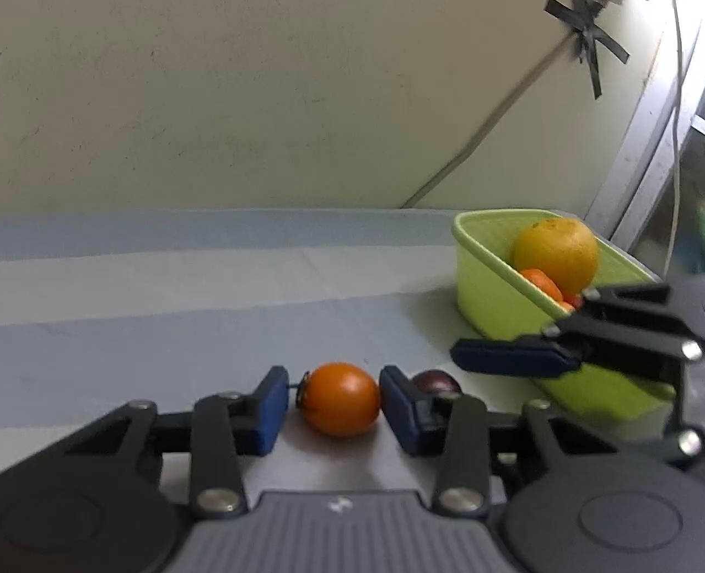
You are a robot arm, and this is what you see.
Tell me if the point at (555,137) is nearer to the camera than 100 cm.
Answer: yes
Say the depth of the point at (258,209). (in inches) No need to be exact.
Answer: 12 in
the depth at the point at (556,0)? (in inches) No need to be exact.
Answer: 12 in
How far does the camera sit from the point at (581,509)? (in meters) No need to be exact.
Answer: 0.05 m
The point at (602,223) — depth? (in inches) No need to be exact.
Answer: 24 in
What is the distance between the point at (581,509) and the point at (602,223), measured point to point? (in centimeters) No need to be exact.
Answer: 71 cm
